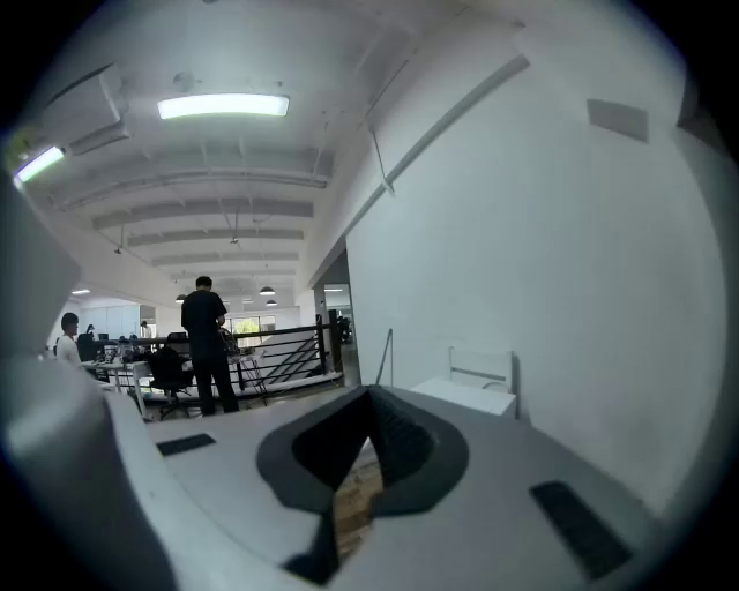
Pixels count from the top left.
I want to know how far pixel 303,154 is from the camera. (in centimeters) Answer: Depth: 209.1 centimeters.
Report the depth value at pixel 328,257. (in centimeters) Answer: It's about 276.7 centimeters away.
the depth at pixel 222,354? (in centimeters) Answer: Around 154.4 centimeters.
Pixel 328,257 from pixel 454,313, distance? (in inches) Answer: Looks like 91.9 inches.
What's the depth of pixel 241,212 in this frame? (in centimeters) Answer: It's about 276.8 centimeters away.
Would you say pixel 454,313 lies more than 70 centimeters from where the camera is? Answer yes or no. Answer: yes
